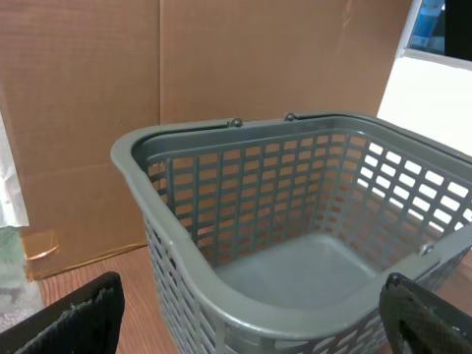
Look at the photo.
Prompt: Estimate the left/right move needed to align the gripper with the cardboard box near 108,68. Report lengths in cm. Count right as positive.
Response: -18.6

Prompt: Advance the TCP 20 centimeters along its approach direction: would it remain short of the cardboard box near 108,68?
Response: Yes

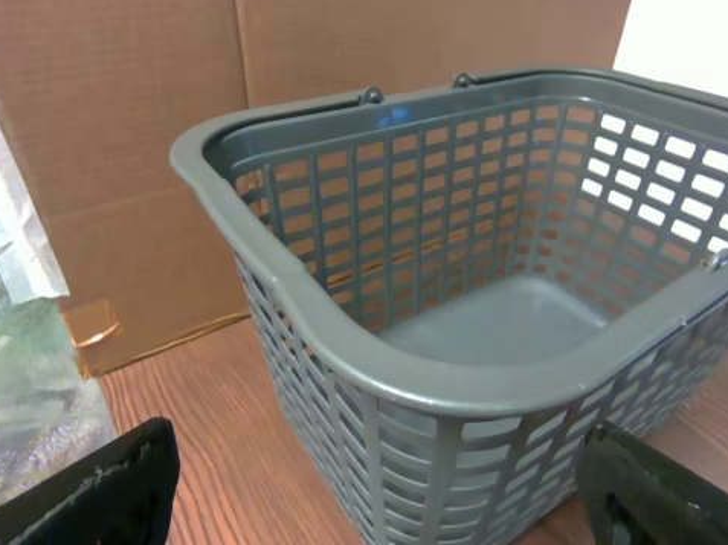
Prompt: Estimate the left/right move needed to align the gripper with the cardboard box near 107,70. Report lengths in cm. Use signs: + is right.
Response: -21.0

Prompt: Advance the TCP 20 centimeters along its approach direction: would it remain short of the cardboard box near 107,70?
Response: Yes

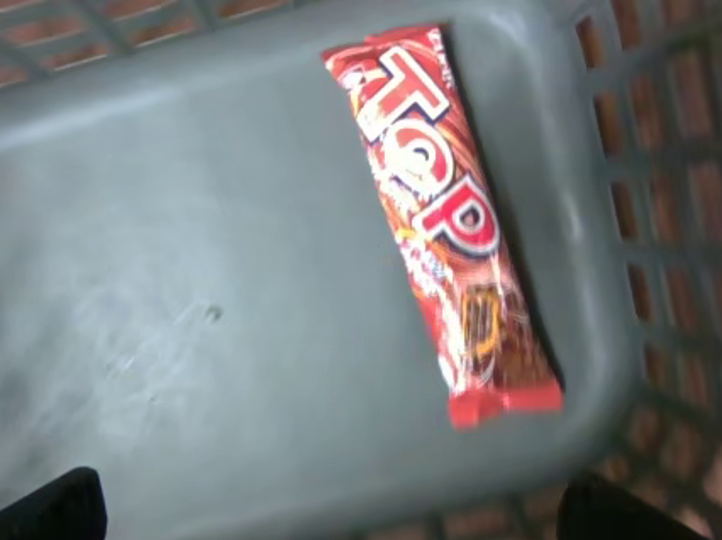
Prompt: Estimate the left/right move needed to align the gripper with the grey basket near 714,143. Report lengths in cm. Count right as positive.
Response: 12.9

Prompt: Advance the TCP 30 centimeters along its approach direction: would it remain short of the grey basket?
Response: No

